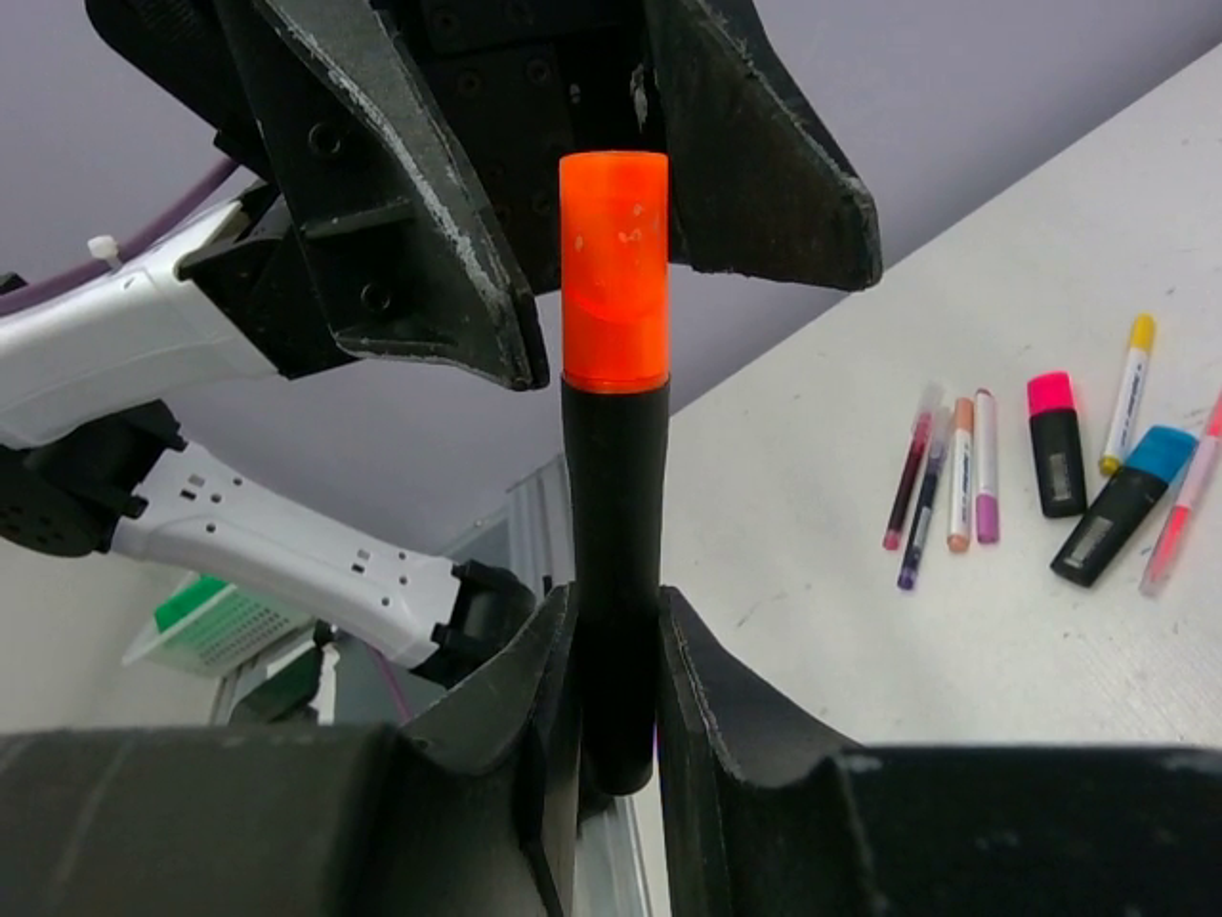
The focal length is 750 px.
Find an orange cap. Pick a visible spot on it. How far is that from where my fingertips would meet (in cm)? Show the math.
Where the fingertips would meet: pixel (619, 561), depth ≈ 14.9 cm
Orange cap: pixel (613, 268), depth ≈ 9.9 cm
Ahead = object depth − fingertip depth = 9.9 − 14.9 = -5.0 cm
Right of the fingertips ≈ 0.0 cm
Down from the fingertips ≈ -4.5 cm
Straight-line distance = √(ahead² + right² + down²) = √((-5.0)² + 0.0² + (-4.5)²) = 6.7 cm
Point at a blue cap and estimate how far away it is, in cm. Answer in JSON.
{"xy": [1158, 453], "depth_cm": 41.8}
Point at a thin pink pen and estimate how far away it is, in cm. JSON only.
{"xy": [1190, 488], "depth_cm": 40.9}
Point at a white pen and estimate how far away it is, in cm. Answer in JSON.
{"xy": [1123, 411], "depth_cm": 45.1}
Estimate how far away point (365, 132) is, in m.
0.13
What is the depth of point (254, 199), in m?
0.28
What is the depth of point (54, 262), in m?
0.60
